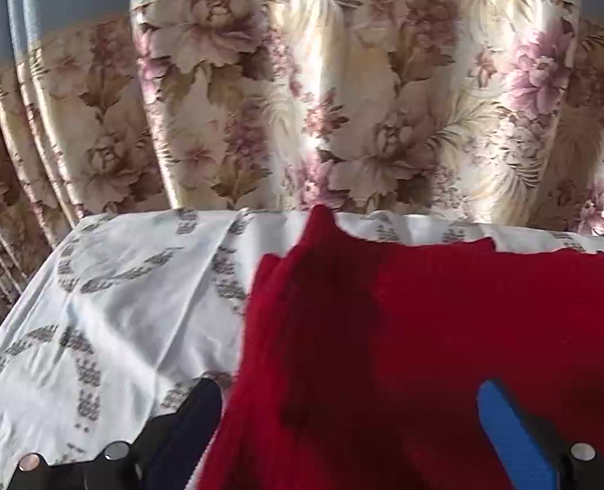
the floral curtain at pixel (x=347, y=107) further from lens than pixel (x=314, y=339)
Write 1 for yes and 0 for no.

1

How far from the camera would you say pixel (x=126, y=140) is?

about 543 millimeters

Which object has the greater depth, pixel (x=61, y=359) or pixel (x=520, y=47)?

pixel (x=520, y=47)

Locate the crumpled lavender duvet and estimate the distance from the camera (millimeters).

This image doesn't seem to have a crumpled lavender duvet in it.

